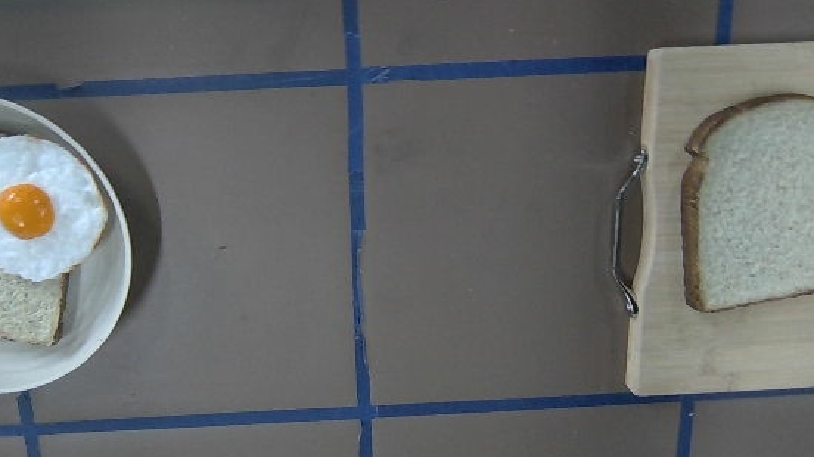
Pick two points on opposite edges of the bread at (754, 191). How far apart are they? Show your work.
True size ≈ 13.3 cm
Endpoints: (754, 99), (754, 302)
Size in pixels = 302 - 99 = 203 px
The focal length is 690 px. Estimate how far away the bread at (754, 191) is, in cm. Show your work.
Depth = focal length * true size / size in pixels = 690 * 13.3 / 203 = 45.2 cm
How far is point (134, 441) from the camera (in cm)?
49.8
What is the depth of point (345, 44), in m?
0.431
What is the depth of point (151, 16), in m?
0.424
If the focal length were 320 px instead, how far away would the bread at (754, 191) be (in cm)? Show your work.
Depth = focal length * true size / size in pixels = 320 * 13.3 / 203 = 21.0 cm
